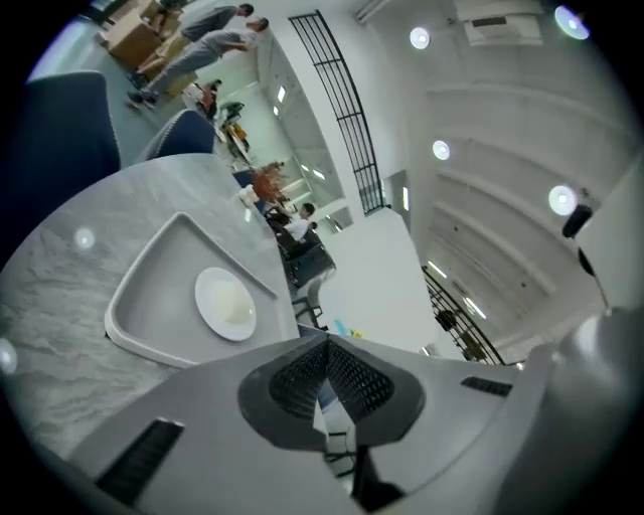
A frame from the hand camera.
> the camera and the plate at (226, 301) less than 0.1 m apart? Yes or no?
No.
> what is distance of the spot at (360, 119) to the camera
About 2.91 m.
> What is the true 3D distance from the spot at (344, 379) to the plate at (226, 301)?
About 0.29 m.
